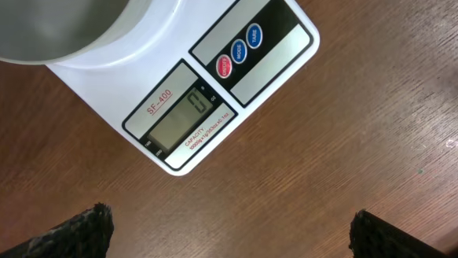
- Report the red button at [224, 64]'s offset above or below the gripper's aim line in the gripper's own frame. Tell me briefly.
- It's 37 mm up.
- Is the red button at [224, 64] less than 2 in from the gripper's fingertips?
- no
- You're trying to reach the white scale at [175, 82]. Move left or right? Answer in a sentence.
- To grasp the white scale at [175, 82], the jaws have to slide left.
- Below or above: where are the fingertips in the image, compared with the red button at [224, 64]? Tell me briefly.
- In the image, the fingertips are below the red button at [224, 64].
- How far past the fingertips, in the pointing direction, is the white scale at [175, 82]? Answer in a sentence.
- The forward offset of the white scale at [175, 82] from the gripper's fingertips along the gripper's pointing direction is 106 mm.
